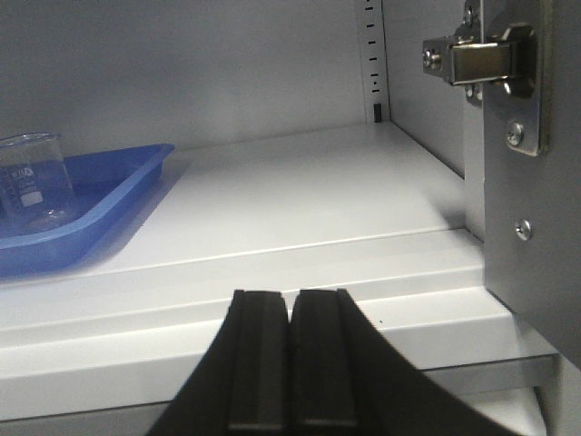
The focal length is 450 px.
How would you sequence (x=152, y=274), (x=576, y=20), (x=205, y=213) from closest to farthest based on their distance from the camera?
1. (x=576, y=20)
2. (x=152, y=274)
3. (x=205, y=213)

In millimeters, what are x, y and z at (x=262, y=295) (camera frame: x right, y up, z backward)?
(-6, -22, -107)

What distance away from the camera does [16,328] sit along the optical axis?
0.753 ft

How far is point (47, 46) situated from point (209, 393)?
623mm

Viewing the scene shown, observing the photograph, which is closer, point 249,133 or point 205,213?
point 205,213

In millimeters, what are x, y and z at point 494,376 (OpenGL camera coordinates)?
(98, -82, -214)

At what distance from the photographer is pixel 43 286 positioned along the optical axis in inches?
10.55

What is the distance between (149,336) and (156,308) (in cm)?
1.4

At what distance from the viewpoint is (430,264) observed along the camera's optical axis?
0.23 metres

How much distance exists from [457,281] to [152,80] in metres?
0.49

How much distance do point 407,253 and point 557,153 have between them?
0.348 ft

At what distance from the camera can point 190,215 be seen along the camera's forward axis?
34.1cm

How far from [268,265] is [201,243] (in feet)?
0.20

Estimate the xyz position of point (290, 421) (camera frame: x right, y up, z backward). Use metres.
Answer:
(0.000, -0.034, -0.070)

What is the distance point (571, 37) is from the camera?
0.14 meters

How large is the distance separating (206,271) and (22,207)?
0.660 ft

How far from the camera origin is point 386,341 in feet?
0.31

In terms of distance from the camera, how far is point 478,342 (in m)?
0.21

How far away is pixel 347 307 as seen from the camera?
10.0cm

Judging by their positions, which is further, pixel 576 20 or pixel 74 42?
pixel 74 42

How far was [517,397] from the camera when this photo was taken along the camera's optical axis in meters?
0.22

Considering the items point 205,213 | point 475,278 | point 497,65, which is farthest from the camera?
point 205,213
